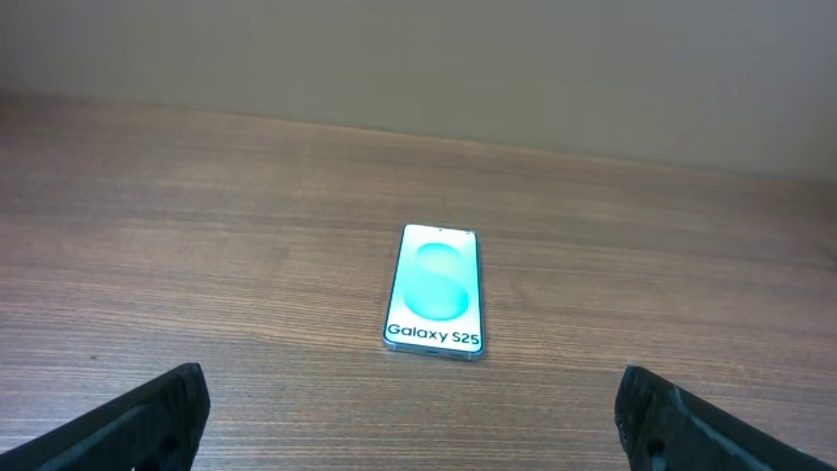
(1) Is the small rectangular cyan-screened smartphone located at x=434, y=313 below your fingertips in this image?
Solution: No.
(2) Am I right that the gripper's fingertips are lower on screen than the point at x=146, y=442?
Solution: No.
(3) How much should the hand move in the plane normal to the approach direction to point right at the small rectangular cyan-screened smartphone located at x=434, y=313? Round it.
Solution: 1 cm to the right; 11 cm down.
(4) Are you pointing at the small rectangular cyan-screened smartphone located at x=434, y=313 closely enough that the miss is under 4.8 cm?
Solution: No.
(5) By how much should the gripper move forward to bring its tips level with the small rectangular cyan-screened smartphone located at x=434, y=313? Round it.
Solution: 18 cm.
